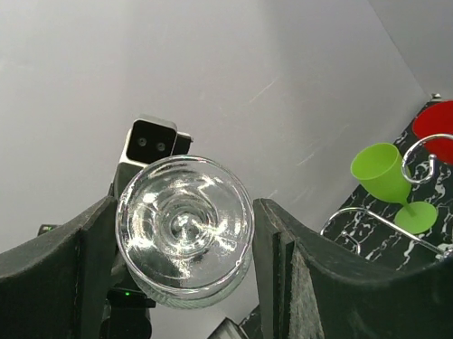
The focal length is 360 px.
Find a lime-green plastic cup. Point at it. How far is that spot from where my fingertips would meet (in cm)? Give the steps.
Where the fingertips would meet: at (186, 204), depth ~ 14.9 cm
Lime-green plastic cup: at (377, 178), depth ~ 57.4 cm
Ahead = object depth - fingertip depth = 57.4 - 14.9 = 42.5 cm
Right of the fingertips ~ 28.6 cm
Down from the fingertips ~ 0.6 cm
Distance = sqrt(ahead**2 + right**2 + down**2) = sqrt(42.5**2 + 28.6**2 + 0.6**2) = 51.2 cm
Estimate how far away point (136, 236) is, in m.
0.137
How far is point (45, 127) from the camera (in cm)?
62.2
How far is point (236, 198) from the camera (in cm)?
14.3
